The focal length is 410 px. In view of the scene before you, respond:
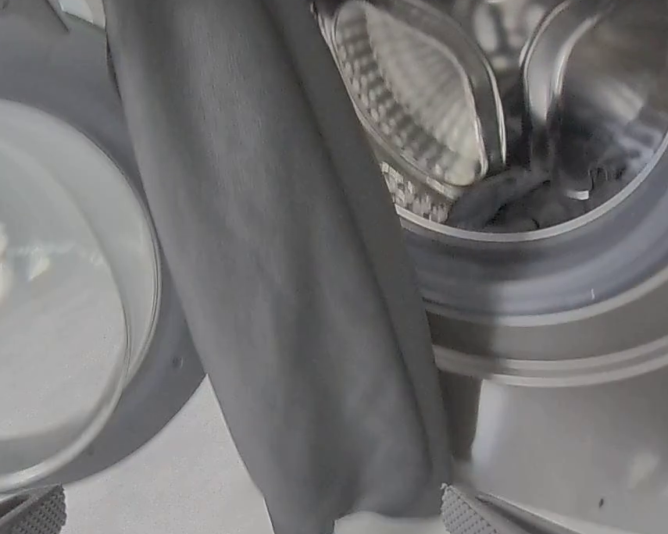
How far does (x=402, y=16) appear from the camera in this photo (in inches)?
18.67

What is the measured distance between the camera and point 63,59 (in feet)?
0.782

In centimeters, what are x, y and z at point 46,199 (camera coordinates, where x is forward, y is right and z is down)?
(27.2, -22.8, -5.8)

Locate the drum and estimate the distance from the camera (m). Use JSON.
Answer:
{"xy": [416, 80], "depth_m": 0.532}

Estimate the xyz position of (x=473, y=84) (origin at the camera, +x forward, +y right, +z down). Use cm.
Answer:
(48.2, 17.8, -22.3)

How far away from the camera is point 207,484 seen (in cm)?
56.4

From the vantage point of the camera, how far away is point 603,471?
0.329 metres

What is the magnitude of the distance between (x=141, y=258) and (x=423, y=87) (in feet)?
1.404

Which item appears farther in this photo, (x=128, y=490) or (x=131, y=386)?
(x=128, y=490)

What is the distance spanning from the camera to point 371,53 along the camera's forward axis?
0.541 meters

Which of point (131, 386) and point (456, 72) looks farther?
point (456, 72)

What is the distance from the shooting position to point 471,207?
43.6 cm

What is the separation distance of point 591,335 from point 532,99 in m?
0.305

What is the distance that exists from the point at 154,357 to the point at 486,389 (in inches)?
11.99

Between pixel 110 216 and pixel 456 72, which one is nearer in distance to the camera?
pixel 110 216

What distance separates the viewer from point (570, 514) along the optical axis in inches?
15.12

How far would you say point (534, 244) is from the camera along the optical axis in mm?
333

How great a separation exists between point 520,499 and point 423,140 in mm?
477
